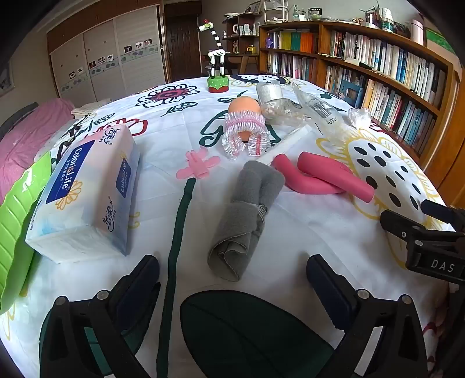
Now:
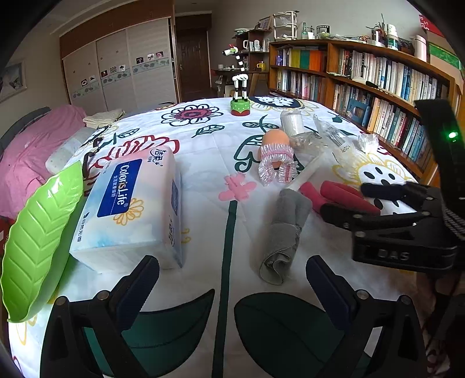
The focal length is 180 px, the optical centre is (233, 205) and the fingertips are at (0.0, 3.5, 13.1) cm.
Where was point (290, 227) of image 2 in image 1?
[249, 207]
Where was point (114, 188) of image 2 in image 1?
[64, 172]
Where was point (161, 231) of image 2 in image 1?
[91, 215]
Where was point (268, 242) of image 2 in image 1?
[219, 227]
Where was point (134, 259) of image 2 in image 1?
[76, 246]
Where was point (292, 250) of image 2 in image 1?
[251, 237]
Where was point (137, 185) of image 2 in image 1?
[82, 166]
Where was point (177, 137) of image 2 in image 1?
[147, 117]
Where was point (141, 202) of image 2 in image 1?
[80, 184]
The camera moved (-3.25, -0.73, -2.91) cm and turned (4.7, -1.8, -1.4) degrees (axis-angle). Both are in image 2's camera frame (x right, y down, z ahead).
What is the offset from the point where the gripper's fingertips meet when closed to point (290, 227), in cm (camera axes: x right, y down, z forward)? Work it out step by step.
Same point in image 1: (249, 207)
Lens distortion: small
Corrected for the turn = (249, 207) rotated by (-4.7, 1.8, 1.4) degrees = (255, 222)
Disparity in x = 255 - 290 = -35 px
Pixels from centre = 255 - 233 = 22 px
Depth = (focal length × move right - pixels from centre × move ahead) / disparity = (180 × (-3.25) - 22 × (-2.91)) / (-35) = (-585 - (-64.02)) / (-35) = -520.98 / (-35) = 14.9 cm
Right of the camera ≈ 4.9 cm
Down from the camera ≈ 1.9 cm
From the fingertips = (right, down, depth) - fingertips = (4.9, 1.9, 14.9) - (0.0, 3.5, 13.1) = (4.9, -1.6, 1.8) cm
Between the fingers? no
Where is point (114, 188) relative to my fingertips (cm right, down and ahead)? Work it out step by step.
Same point in image 1: (64, 172)
Lens distortion: too large to triangulate
Depth by eye ≈ 13.5 cm
Right of the camera ≈ -10.6 cm
Down from the camera ≈ -1.5 cm
From the fingertips = (right, down, depth) - fingertips = (-10.6, -1.5, 13.5) - (0.0, 3.5, 13.1) = (-10.6, -5.0, 0.4) cm
Between the fingers? no
